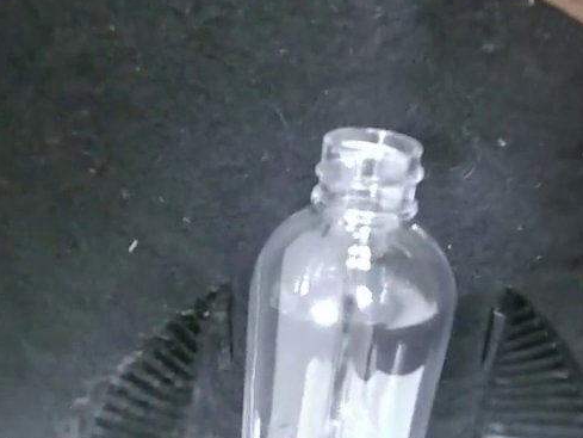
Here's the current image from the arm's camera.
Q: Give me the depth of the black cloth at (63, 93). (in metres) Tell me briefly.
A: Relative to the camera, the black cloth at (63, 93) sits at a depth of 0.120 metres.
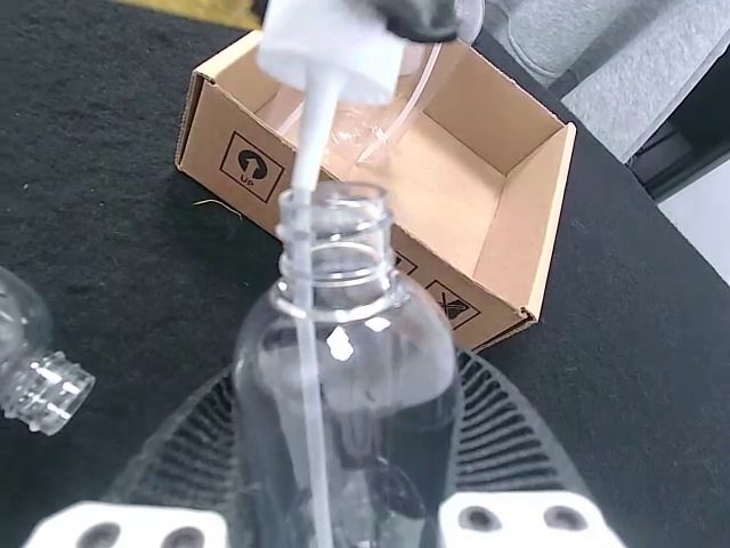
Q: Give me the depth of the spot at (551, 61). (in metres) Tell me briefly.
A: Relative to the camera, the spot at (551, 61) sits at a depth of 0.484 metres.
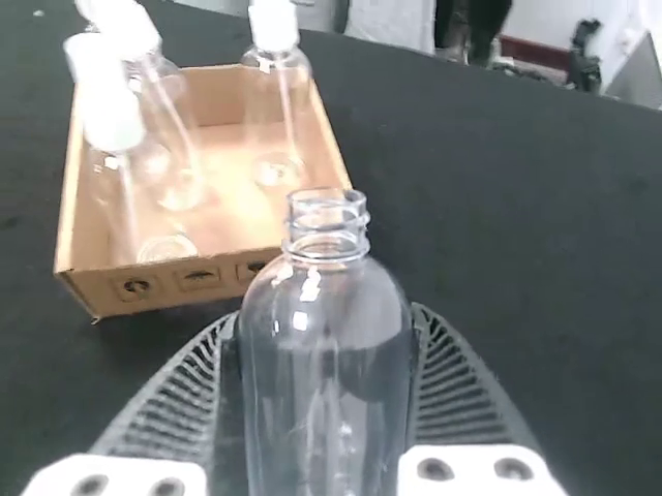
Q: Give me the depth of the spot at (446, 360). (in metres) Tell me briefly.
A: Relative to the camera, the spot at (446, 360) sits at a depth of 0.117 metres.
